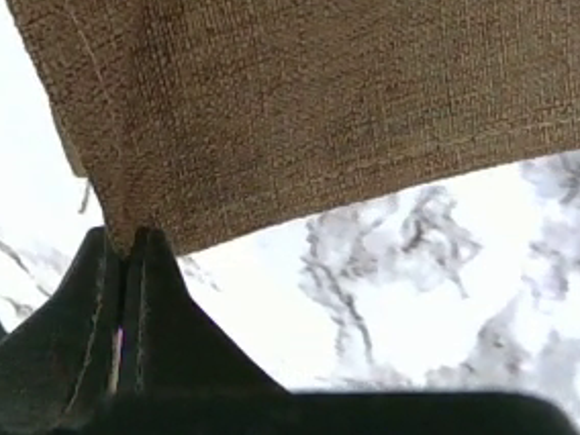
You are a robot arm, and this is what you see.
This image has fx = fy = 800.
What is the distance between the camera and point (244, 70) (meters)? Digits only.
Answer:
0.169
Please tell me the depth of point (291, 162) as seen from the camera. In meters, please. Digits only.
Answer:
0.183
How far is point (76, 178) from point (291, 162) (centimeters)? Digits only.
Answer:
5.4
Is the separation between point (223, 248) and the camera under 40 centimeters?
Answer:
Yes
